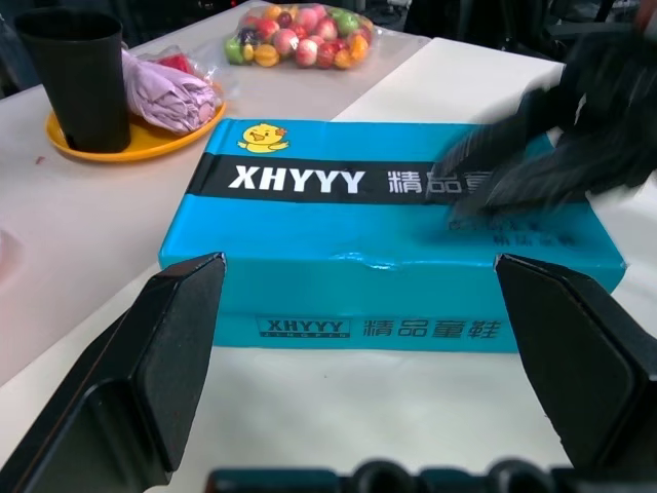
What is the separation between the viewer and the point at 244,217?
0.692 feet

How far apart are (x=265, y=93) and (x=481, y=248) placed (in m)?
0.40

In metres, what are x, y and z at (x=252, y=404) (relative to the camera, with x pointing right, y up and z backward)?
(-0.043, -0.089, -0.228)

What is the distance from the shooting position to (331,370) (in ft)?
0.80

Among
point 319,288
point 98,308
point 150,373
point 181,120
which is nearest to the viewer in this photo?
point 150,373

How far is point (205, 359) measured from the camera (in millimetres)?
86

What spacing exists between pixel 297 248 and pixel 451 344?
0.12 metres

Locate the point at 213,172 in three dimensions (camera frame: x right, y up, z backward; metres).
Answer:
(-0.068, 0.044, -0.238)

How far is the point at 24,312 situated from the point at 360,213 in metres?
0.24

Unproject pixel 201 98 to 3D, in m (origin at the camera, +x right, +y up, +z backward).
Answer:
(-0.123, 0.144, -0.392)

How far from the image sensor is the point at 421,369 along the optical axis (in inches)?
9.57

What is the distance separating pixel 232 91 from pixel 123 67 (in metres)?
0.14

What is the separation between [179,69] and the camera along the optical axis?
1.436 feet

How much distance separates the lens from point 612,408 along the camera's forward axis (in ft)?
0.20

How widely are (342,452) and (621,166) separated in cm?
18.2

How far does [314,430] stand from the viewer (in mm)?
218

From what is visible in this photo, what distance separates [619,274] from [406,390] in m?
0.12

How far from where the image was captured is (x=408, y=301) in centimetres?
21.0

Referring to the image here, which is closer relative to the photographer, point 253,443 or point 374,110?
point 253,443

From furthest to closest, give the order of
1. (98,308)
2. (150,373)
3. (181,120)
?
(181,120) > (98,308) > (150,373)

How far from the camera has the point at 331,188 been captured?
0.23 meters

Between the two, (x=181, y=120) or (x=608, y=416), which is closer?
(x=608, y=416)

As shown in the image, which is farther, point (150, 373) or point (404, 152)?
point (404, 152)
